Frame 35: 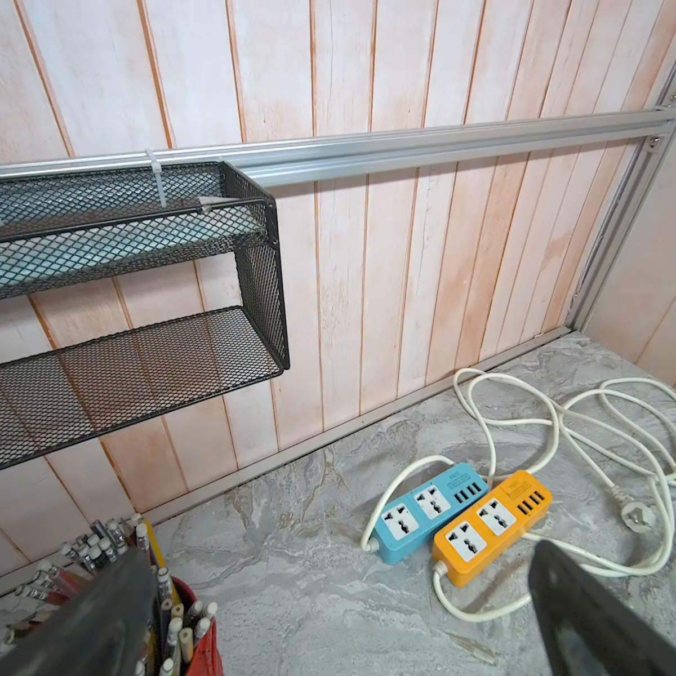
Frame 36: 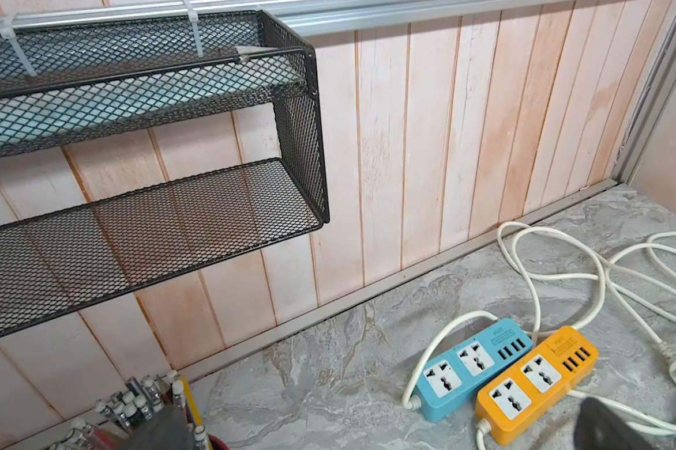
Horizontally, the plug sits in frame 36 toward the right.
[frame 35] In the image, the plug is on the right.
